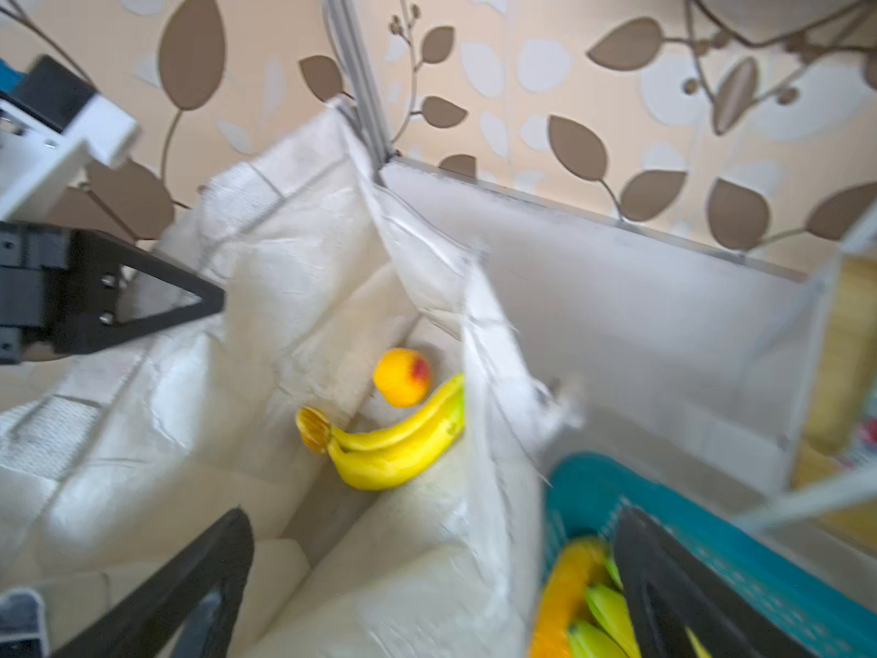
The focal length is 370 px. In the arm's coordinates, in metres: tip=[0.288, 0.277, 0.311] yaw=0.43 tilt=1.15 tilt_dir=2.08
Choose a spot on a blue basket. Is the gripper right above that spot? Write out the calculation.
Blue basket: pixel (829, 622)
Going straight down, the gripper lands at: (491, 604)
Offset right in the picture ≈ 0.201 m
Offset up in the picture ≈ -0.016 m
Picture right, in the arm's axes = (cos(yaw), sin(yaw)) = (cos(0.43), sin(0.43)) = (0.909, 0.417)
Picture up, in the arm's axes = (-sin(yaw), cos(yaw)) = (-0.417, 0.909)
Move = offset right × picture right + offset up × picture up = 0.201 × (0.909, 0.417) + (-0.016) × (-0.417, 0.909) = (0.189, 0.069) m
Goal = tip + move = (0.288, 0.277) + (0.189, 0.069) = (0.477, 0.346) m
Length of the move = √(0.189² + 0.069²) = 0.201 m
Lined up (within 0.02 m)? 0.201 ≥ 0.02, so no
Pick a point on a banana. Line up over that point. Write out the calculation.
Banana: pixel (317, 428)
Going straight down, the gripper lands at: (491, 604)
Offset right in the picture ≈ -0.149 m
Offset up in the picture ≈ 0.127 m
Picture right, in the arm's axes = (cos(yaw), sin(yaw)) = (cos(0.43), sin(0.43)) = (0.909, 0.417)
Picture up, in the arm's axes = (-sin(yaw), cos(yaw)) = (-0.417, 0.909)
Move = offset right × picture right + offset up × picture up = -0.149 × (0.909, 0.417) + 0.127 × (-0.417, 0.909) = (-0.188, 0.053) m
Goal = tip + move = (0.288, 0.277) + (-0.188, 0.053) = (0.100, 0.330) m
Length of the move = √((-0.188)² + 0.053²) = 0.195 m
Lined up before moving (within 0.02 m)? 0.195 ≥ 0.02, so no
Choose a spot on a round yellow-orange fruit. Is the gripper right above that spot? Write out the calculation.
Round yellow-orange fruit: pixel (405, 371)
Going straight down, the gripper lands at: (491, 604)
Offset right in the picture ≈ -0.071 m
Offset up in the picture ≈ 0.193 m
Picture right, in the arm's axes = (cos(yaw), sin(yaw)) = (cos(0.43), sin(0.43)) = (0.909, 0.417)
Picture up, in the arm's axes = (-sin(yaw), cos(yaw)) = (-0.417, 0.909)
Move = offset right × picture right + offset up × picture up = -0.071 × (0.909, 0.417) + 0.193 × (-0.417, 0.909) = (-0.145, 0.146) m
Goal = tip + move = (0.288, 0.277) + (-0.145, 0.146) = (0.143, 0.423) m
Length of the move = √((-0.145)² + 0.146²) = 0.206 m
Lined up (within 0.02 m)? 0.206 ≥ 0.02, so no
